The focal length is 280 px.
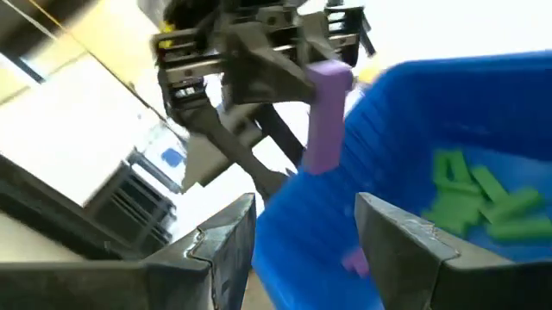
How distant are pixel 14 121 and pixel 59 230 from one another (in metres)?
2.12

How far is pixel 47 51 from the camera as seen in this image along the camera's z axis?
240.7 cm

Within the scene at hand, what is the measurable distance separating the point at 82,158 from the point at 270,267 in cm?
245.3

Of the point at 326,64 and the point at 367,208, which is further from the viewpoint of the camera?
the point at 326,64

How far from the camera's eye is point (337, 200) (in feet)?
1.80

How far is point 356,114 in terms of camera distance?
522 millimetres

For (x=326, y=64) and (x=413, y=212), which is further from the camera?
(x=413, y=212)

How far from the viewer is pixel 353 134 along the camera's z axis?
527mm

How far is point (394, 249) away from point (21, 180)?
2.71m

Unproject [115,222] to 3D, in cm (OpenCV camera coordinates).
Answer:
(-143.9, 57.5, 241.2)

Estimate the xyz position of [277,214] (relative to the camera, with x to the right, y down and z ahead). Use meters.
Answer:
(-0.005, 0.104, 0.499)

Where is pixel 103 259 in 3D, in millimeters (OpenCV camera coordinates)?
(-368, 215, 577)

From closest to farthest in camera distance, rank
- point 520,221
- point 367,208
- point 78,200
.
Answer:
point 367,208 < point 520,221 < point 78,200

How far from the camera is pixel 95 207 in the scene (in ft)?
7.55

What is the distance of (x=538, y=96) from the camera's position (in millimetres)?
368

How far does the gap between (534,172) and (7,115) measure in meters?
2.81

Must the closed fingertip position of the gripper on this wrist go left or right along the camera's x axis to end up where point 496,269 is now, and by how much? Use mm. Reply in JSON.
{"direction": "right", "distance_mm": 24}

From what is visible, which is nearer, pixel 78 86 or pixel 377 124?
pixel 377 124

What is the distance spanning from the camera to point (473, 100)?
0.46 meters

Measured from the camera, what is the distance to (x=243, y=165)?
0.60 meters

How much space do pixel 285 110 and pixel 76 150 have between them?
2089 millimetres

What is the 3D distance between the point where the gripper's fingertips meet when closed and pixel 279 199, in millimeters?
392

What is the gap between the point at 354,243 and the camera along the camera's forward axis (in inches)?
22.47

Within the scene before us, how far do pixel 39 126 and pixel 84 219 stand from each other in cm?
78.6

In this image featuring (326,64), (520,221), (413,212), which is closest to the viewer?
(326,64)

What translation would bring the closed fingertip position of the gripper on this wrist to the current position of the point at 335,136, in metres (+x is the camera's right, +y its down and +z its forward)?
(0.029, -0.033, 0.087)

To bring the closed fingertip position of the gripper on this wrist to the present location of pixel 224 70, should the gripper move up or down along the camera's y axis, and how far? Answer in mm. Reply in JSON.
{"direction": "up", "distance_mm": 87}
